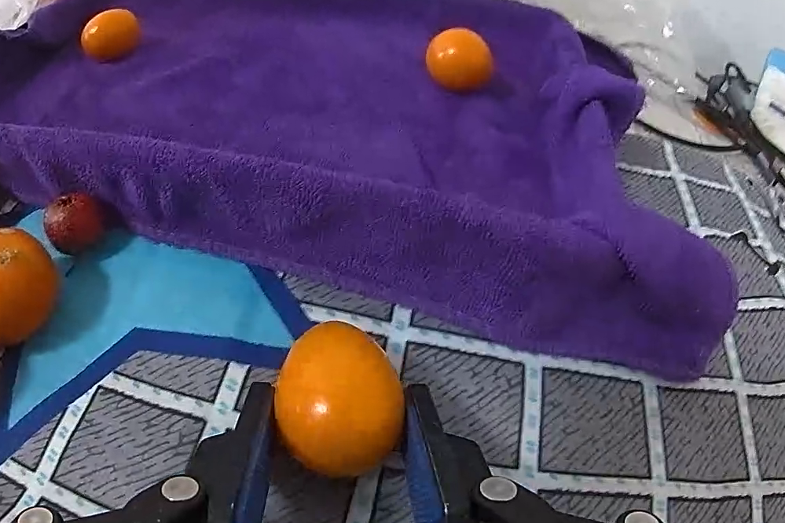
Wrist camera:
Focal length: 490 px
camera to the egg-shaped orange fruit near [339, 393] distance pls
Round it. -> 10cm
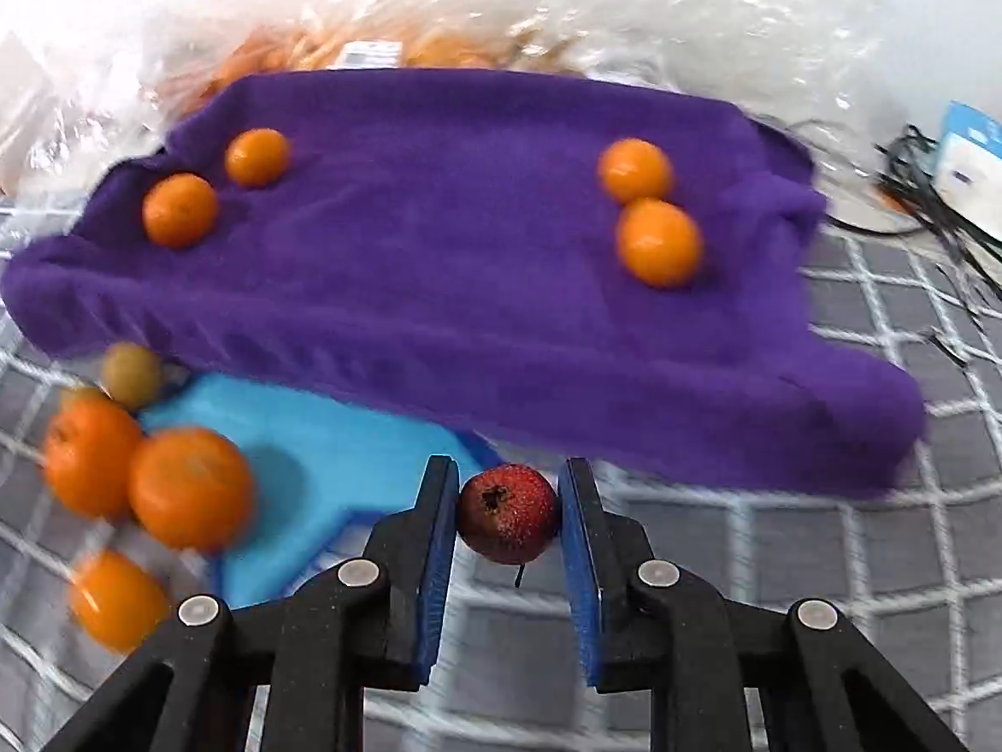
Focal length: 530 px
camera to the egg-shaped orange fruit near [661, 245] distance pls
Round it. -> 19cm
